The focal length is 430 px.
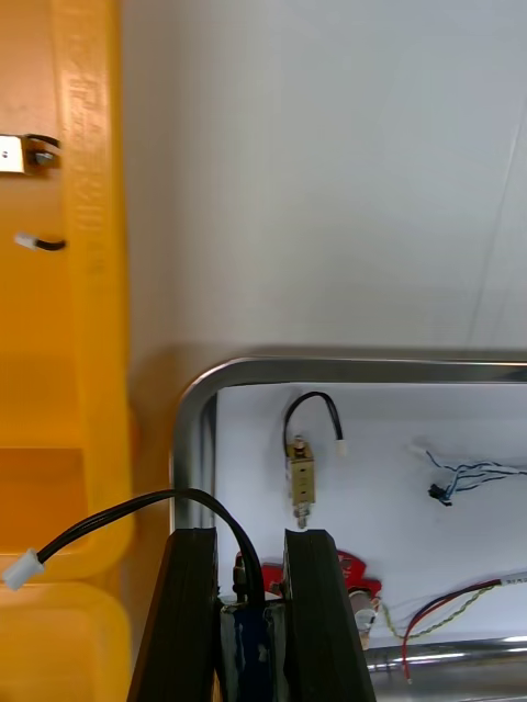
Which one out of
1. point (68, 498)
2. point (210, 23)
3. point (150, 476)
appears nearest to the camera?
point (210, 23)

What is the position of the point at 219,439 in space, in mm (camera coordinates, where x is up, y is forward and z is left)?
(-54, 234, 18)

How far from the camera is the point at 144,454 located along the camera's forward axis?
9.23 inches

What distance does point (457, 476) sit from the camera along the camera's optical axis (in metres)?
0.26

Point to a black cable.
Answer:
(132, 510)

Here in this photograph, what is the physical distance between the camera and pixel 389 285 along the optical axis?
0.22 metres

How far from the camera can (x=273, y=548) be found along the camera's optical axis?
0.26 m

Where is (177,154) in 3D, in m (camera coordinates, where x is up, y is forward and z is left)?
(0.083, 0.190, 0.034)

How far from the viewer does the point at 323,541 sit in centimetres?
9.6

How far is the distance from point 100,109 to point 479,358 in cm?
22.0

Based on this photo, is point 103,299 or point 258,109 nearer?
point 103,299

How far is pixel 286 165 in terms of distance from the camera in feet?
0.65

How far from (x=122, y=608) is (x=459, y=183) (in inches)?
9.79

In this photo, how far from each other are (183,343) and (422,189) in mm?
139

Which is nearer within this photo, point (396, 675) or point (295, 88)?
point (295, 88)

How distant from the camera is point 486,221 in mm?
215

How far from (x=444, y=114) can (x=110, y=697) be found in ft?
1.02

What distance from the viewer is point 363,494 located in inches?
10.16
